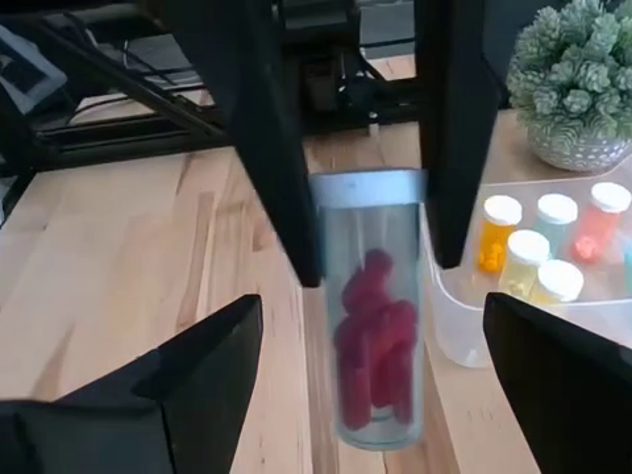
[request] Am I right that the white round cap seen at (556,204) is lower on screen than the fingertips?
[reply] No.
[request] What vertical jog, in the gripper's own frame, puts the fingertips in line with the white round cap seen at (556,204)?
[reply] The up/down move of the end effector in its own frame that lines it up with the white round cap seen at (556,204) is 3.0 cm down.
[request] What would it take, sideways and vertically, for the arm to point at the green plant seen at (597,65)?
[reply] 19.5 cm right and 6.5 cm up should do it.
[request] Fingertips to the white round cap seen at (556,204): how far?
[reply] That's about 24.6 cm.
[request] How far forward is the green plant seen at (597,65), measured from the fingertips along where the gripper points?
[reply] 26.9 cm forward.
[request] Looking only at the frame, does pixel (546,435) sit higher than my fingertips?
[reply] No.
